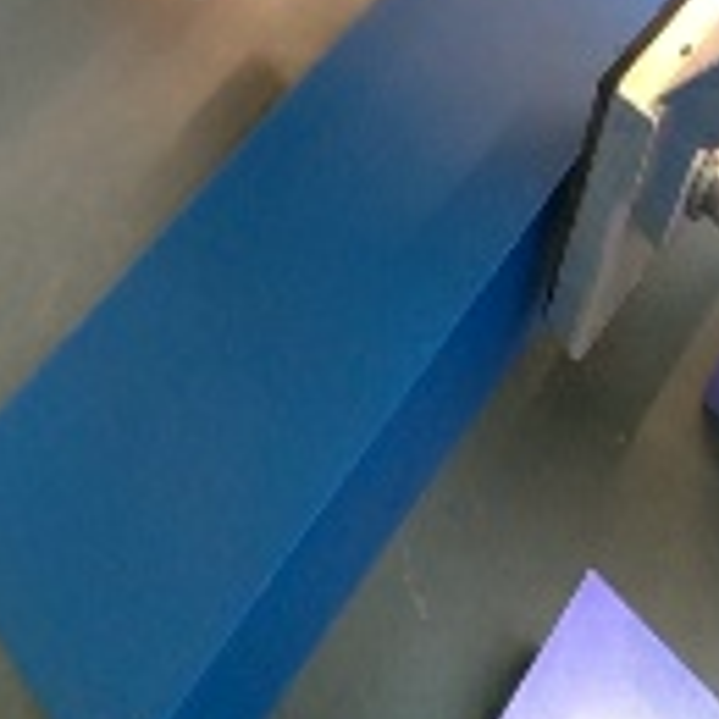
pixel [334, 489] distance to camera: 105 millimeters
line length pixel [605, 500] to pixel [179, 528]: 73 millimeters
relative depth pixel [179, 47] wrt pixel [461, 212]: 61 millimeters
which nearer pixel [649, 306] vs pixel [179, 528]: Pixel [179, 528]
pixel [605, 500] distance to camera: 143 millimeters
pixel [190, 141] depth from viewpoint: 170 millimeters
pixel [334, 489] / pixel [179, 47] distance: 103 millimeters
